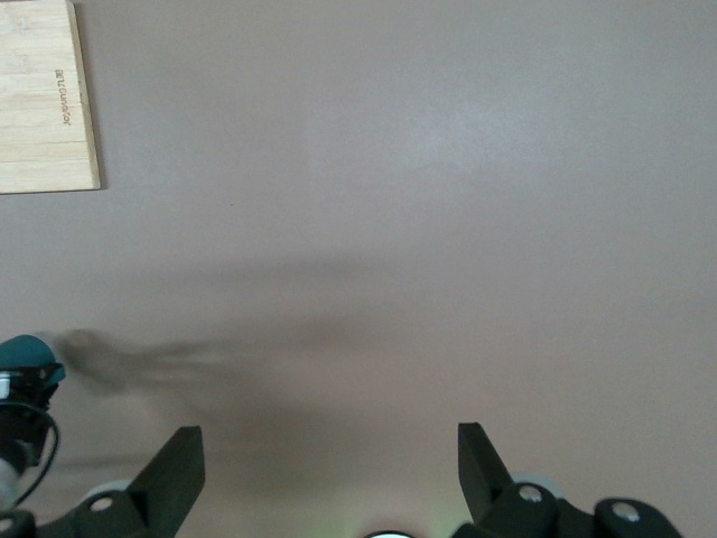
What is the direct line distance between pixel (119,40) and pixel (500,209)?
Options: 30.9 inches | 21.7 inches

21.7 inches

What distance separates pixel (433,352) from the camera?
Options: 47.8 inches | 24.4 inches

24.4 inches

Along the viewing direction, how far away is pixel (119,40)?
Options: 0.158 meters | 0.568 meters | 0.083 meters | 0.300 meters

0.568 meters

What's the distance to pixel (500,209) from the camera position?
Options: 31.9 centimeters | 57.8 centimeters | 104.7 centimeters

57.8 centimeters

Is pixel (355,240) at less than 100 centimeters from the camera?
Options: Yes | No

Yes

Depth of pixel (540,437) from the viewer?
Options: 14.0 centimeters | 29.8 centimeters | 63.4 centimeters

63.4 centimeters

